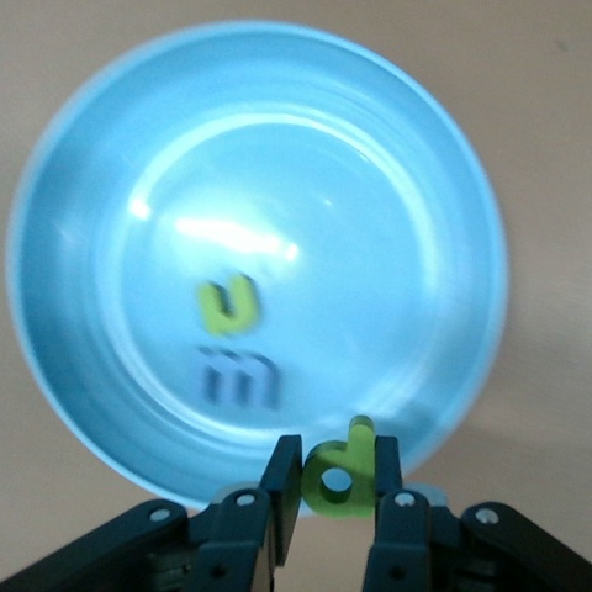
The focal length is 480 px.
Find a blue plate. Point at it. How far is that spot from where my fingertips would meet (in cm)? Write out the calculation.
Where the fingertips would meet: at (336, 482), depth: about 16.4 cm
Blue plate: at (375, 148), depth: about 20.6 cm
Ahead = object depth - fingertip depth = 20.6 - 16.4 = 4.2 cm
Right of the fingertips: about 1.4 cm
Down from the fingertips: about -12.8 cm
Straight-line distance = sqrt(ahead^2 + right^2 + down^2) = sqrt(4.2^2 + 1.4^2 + (-12.8)^2) = 13.5 cm
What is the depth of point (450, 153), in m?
0.194
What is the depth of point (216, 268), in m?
0.211
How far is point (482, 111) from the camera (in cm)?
21.6
